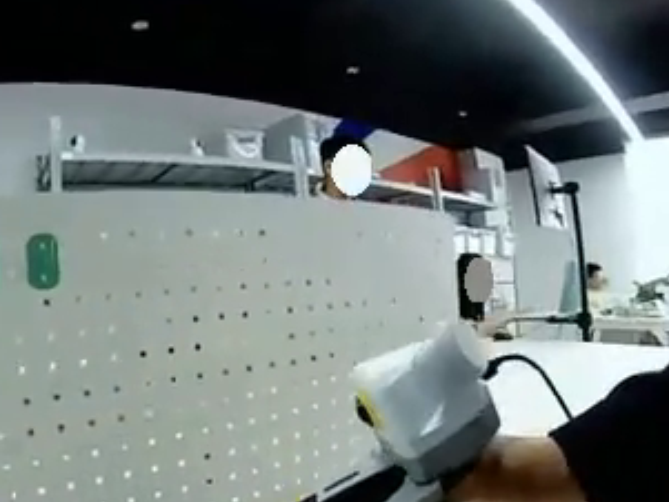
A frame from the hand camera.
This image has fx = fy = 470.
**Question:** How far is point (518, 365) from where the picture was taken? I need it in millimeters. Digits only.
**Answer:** 1394

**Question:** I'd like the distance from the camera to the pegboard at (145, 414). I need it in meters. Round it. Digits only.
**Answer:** 0.36

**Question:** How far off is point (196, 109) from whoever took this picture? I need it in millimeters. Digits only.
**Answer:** 3279

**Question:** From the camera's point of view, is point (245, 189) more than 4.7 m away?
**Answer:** No

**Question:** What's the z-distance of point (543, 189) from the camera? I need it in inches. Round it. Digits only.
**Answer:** 82

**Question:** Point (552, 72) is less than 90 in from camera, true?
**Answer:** No

